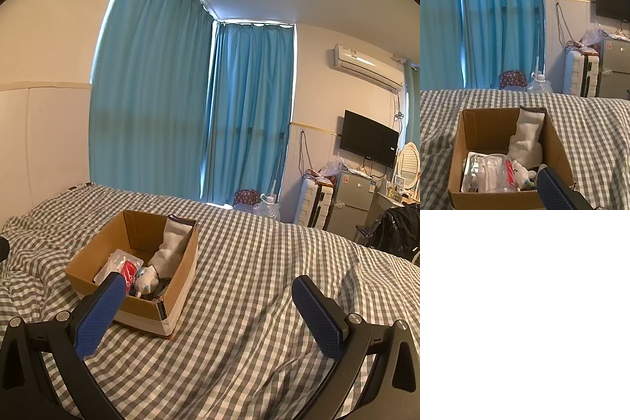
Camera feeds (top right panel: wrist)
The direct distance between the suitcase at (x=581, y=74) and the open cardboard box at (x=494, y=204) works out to 1.75m.
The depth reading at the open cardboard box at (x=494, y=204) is 0.27m.
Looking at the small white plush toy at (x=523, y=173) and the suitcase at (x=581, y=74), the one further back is the suitcase.
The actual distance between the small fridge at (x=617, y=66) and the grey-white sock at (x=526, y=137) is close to 1.76m.
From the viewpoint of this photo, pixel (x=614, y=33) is 1.99m away.
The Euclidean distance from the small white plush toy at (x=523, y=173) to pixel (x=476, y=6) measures 2.14m.
